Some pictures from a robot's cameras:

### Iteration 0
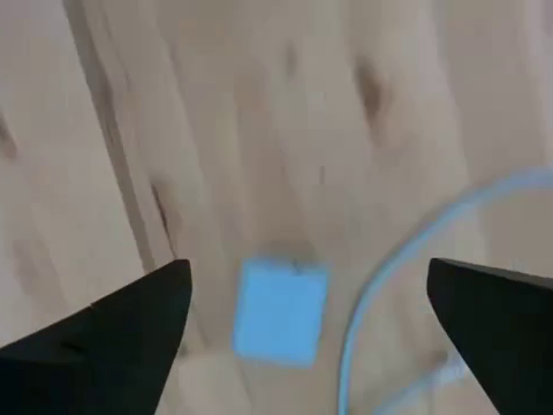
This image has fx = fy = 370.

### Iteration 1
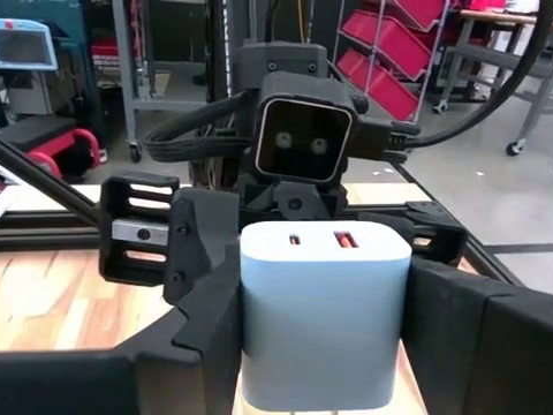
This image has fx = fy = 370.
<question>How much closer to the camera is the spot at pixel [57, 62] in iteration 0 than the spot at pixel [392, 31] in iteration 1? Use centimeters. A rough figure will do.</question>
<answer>230 cm.</answer>
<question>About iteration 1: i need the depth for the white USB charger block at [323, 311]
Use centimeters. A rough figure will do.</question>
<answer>9 cm.</answer>
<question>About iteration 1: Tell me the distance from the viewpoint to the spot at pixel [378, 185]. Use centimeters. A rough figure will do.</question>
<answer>72 cm.</answer>
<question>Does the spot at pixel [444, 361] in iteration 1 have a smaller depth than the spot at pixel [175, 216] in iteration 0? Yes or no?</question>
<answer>Yes.</answer>
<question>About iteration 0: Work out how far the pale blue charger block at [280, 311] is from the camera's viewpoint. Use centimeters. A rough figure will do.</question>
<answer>16 cm.</answer>
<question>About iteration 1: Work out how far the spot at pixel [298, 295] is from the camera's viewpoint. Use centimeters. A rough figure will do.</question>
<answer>8 cm.</answer>
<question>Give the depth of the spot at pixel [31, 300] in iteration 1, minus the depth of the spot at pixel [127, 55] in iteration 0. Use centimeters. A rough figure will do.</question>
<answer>23 cm.</answer>
